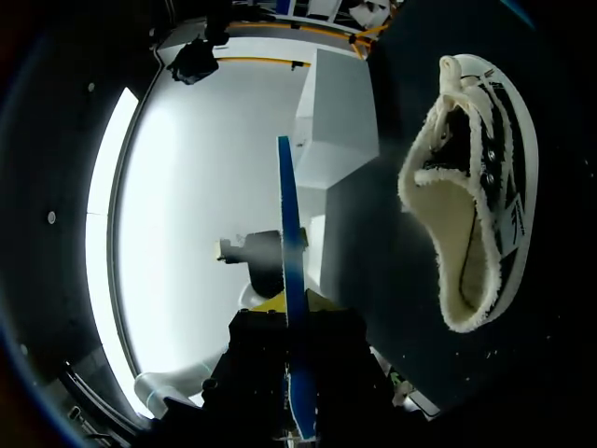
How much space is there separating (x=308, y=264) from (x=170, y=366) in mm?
1895

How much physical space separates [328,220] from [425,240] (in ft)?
1.451

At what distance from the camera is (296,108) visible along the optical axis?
157.5 cm

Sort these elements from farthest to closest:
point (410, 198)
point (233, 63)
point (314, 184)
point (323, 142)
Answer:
point (233, 63), point (314, 184), point (323, 142), point (410, 198)

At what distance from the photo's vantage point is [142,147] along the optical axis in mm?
1350

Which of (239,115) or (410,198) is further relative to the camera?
(239,115)

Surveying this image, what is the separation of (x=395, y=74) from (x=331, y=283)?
0.580m

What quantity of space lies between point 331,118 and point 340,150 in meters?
0.069

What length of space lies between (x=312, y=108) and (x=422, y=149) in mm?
606

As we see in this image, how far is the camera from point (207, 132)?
1459mm

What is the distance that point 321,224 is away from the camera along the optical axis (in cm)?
125.5

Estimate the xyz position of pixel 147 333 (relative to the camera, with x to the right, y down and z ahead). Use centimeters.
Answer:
(-153.8, 114.1, 130.8)

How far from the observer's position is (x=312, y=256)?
136.8 centimetres

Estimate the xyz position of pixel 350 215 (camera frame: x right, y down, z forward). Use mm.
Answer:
(129, -16, 492)

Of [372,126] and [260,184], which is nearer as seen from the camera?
[372,126]

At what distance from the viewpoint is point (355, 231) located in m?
0.452

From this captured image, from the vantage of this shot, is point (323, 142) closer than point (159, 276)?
Yes

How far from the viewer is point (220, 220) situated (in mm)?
1461

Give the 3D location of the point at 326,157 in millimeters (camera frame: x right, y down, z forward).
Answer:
(58, -139, 411)

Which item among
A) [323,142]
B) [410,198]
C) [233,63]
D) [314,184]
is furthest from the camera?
[233,63]

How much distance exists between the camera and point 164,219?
1.385 m

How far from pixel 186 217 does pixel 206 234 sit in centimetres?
23.0

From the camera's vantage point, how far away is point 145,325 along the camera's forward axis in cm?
131.1
